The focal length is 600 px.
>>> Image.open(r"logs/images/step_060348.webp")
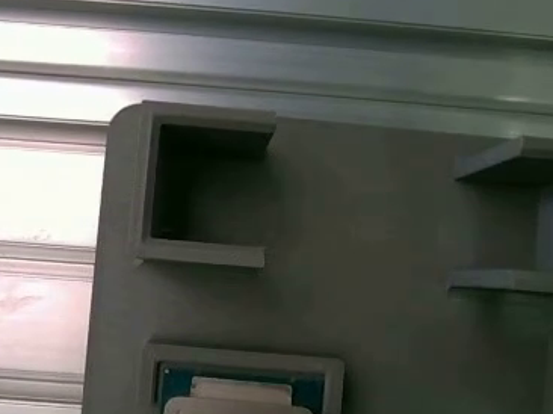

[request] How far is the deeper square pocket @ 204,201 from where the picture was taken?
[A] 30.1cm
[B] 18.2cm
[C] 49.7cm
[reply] B
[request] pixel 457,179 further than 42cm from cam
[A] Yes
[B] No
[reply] B
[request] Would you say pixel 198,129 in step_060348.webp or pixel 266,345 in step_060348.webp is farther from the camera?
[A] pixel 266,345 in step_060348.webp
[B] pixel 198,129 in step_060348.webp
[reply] A
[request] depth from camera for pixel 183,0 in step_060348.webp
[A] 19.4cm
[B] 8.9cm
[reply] A
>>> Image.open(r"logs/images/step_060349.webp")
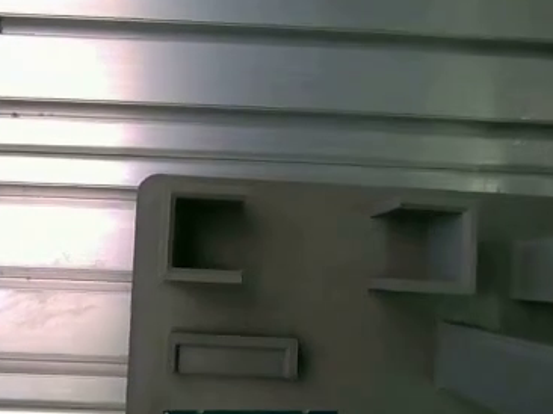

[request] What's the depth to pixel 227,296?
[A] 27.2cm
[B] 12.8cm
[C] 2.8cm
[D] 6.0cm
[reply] A
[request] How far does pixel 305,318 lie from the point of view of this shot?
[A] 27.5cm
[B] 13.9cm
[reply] A
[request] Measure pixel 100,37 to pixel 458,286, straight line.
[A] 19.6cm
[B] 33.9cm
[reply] A
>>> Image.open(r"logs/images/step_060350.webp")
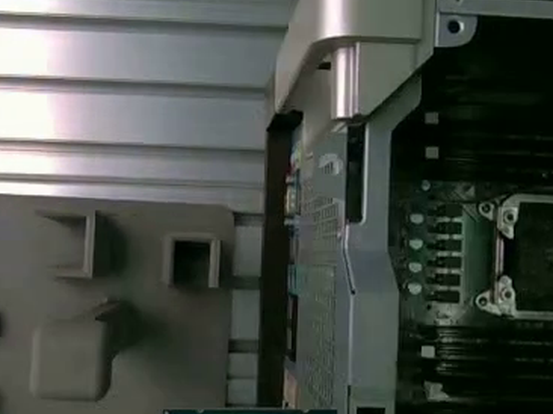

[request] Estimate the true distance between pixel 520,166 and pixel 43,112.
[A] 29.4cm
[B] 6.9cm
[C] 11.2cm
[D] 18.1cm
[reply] A
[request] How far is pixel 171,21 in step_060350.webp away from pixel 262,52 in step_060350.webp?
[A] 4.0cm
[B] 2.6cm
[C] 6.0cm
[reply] C
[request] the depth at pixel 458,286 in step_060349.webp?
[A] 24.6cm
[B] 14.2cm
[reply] A
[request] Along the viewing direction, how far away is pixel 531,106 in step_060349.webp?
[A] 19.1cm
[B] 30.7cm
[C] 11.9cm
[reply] B
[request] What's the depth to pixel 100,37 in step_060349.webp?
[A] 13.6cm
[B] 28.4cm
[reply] B
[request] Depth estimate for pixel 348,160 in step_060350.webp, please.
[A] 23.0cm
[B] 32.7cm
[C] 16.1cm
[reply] A
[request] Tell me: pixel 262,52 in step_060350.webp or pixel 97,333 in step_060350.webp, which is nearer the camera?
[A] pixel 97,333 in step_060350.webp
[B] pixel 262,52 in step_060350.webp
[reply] A
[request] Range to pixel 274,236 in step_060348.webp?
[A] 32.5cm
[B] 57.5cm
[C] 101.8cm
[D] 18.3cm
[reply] D
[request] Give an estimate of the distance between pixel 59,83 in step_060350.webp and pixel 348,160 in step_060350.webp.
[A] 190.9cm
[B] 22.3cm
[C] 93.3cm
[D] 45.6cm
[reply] B
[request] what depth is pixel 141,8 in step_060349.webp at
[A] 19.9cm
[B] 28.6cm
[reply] B
